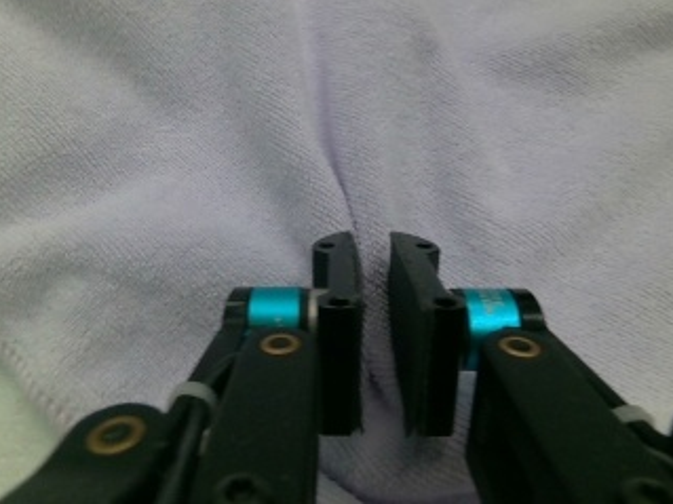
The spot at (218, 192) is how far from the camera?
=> Depth: 11.3cm.
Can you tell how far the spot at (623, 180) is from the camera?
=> It's roughly 13.1cm from the lens.
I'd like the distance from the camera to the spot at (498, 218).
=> Estimated at 11.5cm.
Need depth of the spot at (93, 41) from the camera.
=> Roughly 13.1cm.
